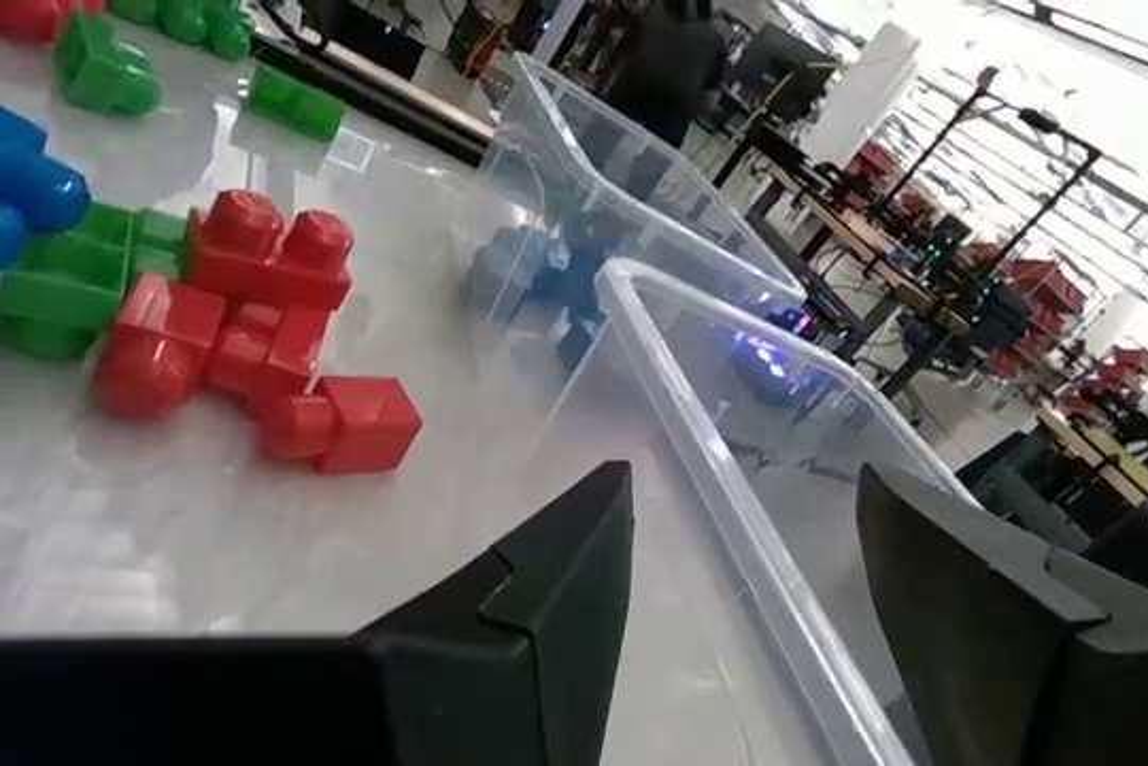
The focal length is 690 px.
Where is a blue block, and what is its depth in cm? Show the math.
Pixel: (45, 190)
Opposite edges: (45, 156), (45, 232)
Size in the image = 232 - 156 = 76 px
Real size ≈ 2.7 cm
Distance from the camera = focal length × real size / size in the image = 690 × 2.7 / 76 = 24.5 cm
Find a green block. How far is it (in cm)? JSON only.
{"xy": [290, 103], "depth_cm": 53.0}
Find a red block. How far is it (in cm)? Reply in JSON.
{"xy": [154, 358], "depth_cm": 25.7}
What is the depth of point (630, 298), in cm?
24.4
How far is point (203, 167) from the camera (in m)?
0.42
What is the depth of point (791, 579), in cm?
16.4
